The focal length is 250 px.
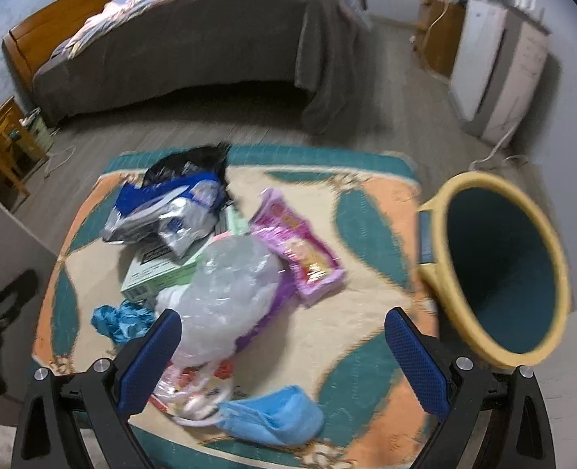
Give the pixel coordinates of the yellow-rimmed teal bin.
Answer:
(503, 270)

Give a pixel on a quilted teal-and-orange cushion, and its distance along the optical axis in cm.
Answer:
(373, 237), 25.8 cm

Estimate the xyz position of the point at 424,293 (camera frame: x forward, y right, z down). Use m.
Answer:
(0.220, 0.135, 0.058)

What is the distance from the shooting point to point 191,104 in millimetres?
885

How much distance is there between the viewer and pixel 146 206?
0.22 metres

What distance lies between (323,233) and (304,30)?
0.55 m

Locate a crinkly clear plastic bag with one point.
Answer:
(233, 285)

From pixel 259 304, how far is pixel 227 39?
758 mm

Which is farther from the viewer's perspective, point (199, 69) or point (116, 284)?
point (199, 69)

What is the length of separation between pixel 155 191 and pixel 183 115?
0.75m

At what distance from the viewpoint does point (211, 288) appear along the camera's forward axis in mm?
158

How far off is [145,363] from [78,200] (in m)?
0.94

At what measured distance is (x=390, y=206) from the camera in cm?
27.7

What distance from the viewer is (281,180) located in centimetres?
30.7

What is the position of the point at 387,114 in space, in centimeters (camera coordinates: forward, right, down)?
(78.2, 35.3, -42.9)

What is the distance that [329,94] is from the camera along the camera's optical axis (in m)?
0.66

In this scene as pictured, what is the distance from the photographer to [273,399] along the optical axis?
15.4 centimetres

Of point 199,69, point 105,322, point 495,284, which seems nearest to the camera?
point 105,322

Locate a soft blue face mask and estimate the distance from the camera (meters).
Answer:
[274,415], 0.142 meters

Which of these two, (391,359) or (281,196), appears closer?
(391,359)

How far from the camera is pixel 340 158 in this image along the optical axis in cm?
31.3
